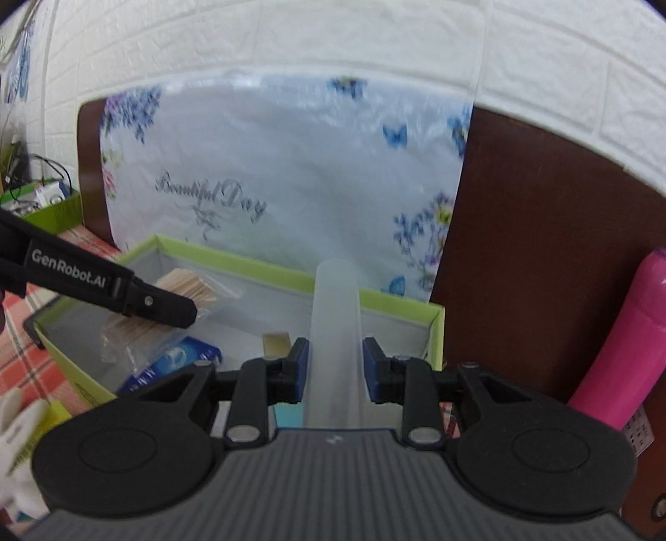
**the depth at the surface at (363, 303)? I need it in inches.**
9.4

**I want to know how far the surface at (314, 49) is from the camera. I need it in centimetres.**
21.5

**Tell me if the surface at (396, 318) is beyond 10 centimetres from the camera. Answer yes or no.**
Yes.

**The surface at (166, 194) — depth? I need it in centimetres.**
32.1

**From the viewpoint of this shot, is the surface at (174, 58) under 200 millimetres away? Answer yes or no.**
No.

